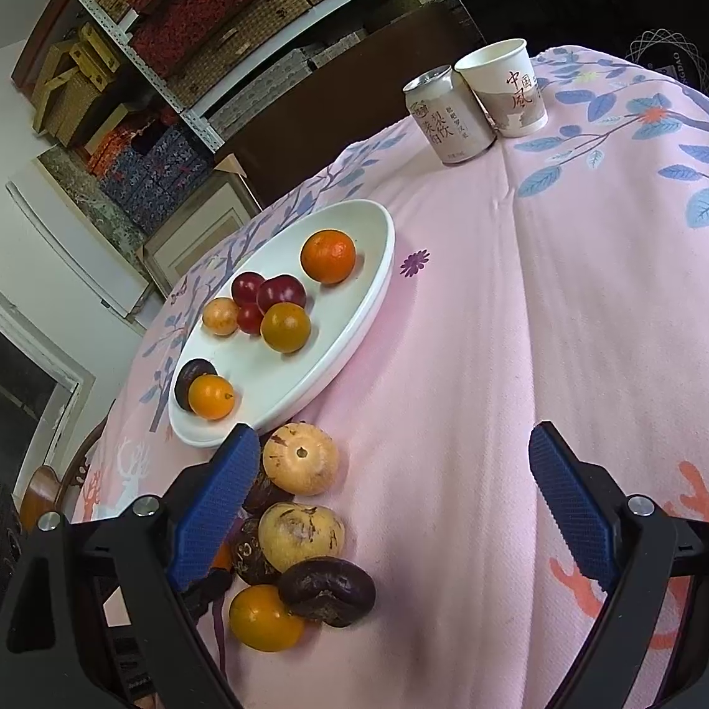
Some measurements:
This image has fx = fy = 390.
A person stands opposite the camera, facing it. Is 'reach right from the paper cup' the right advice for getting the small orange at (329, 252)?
yes
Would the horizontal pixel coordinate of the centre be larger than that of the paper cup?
no
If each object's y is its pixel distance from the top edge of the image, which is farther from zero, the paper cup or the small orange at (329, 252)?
the small orange
